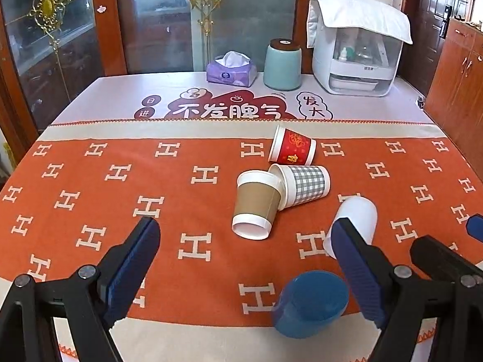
Input: How long is the brown paper cup at (258, 188) from one end to the other?
Output: Approx. 0.102 m
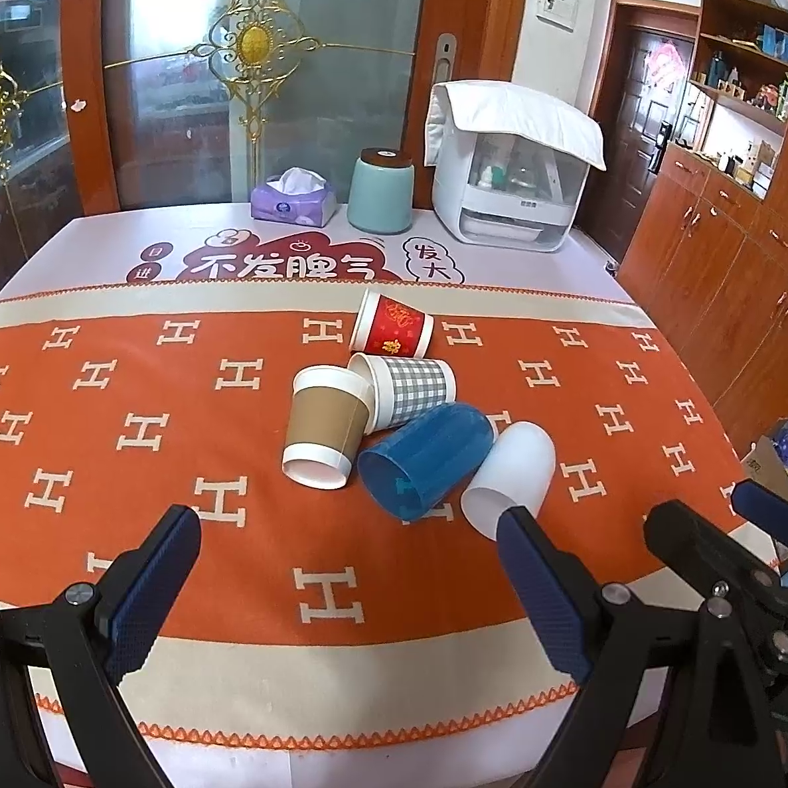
Input: How long is the translucent blue cup at (410, 471) from one end to the other?
Output: Approx. 0.118 m
